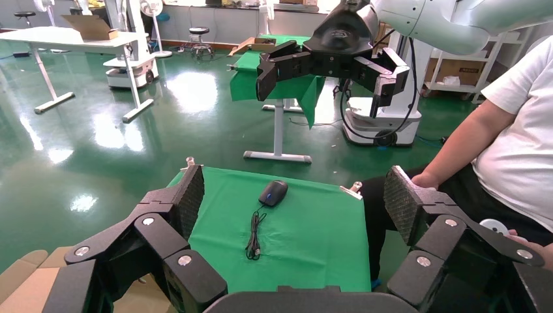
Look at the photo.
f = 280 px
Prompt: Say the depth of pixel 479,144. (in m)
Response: It's about 0.734 m away.

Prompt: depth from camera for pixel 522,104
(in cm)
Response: Its depth is about 66.3 cm.

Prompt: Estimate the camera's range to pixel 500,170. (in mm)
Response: Estimated at 666 mm.

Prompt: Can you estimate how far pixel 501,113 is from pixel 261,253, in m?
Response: About 0.682 m, straight-line.

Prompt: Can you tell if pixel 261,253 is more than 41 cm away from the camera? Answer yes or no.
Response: yes

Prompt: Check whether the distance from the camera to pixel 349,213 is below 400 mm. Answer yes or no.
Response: no

